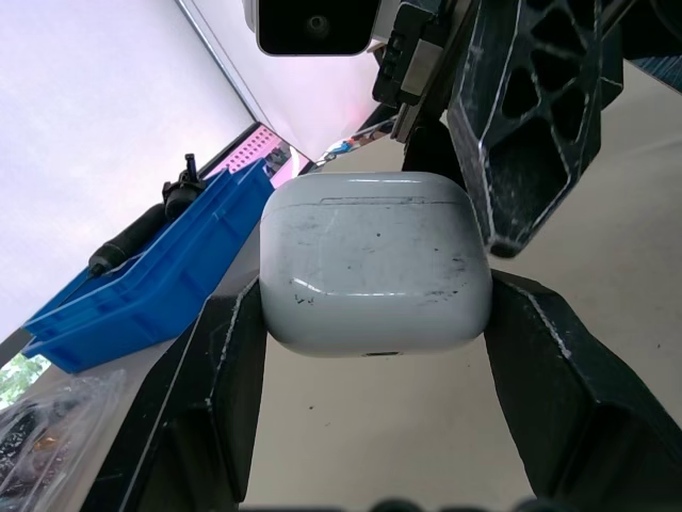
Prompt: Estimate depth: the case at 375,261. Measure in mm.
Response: 85 mm

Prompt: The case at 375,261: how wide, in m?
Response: 0.048 m

